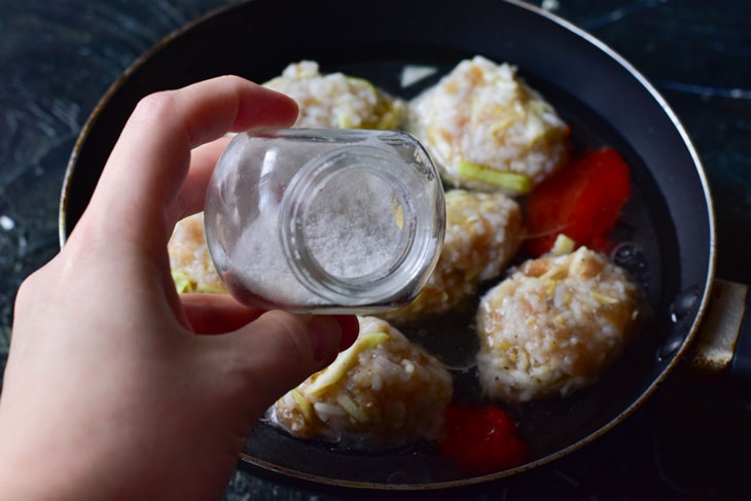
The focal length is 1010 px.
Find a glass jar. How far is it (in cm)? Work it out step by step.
Pixel: (324, 219)
Edge pixels: (205, 217), (443, 221)
Apparent size = √((443 − 205)² + (221 − 217)²) = 238 px
Actual size ≈ 6.0 cm
Distance from the camera = focal length × actual size / apparent size = 1010 × 6.0 / 238 = 25.5 cm
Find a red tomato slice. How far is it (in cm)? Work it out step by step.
Pixel: (578, 202)
Edge pixels: (524, 249), (624, 163)
Apparent size = √((624 − 524)² + (249 − 163)²) = 132 px
Actual size ≈ 5.0 cm
Distance from the camera = focal length × actual size / apparent size = 1010 × 5.0 / 132 = 38.3 cm
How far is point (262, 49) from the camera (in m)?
0.410
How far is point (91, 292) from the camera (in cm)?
22.6
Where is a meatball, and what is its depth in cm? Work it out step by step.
Pixel: (369, 395)
Edge pixels: (271, 418), (450, 374)
Apparent size = √((450 − 271)² + (418 − 374)²) = 184 px
Actual size ≈ 5.8 cm
Distance from the camera = focal length × actual size / apparent size = 1010 × 5.8 / 184 = 31.8 cm
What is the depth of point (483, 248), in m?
0.352
